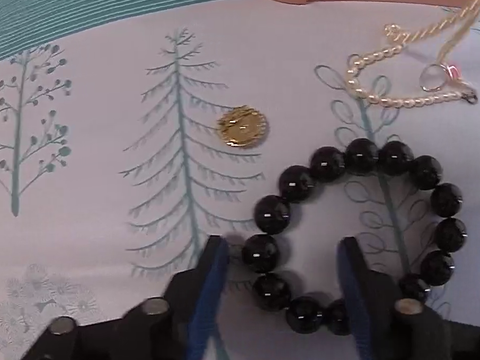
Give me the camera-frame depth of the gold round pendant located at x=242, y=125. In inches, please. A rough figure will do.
5 inches.
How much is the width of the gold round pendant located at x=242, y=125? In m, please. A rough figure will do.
0.02 metres.
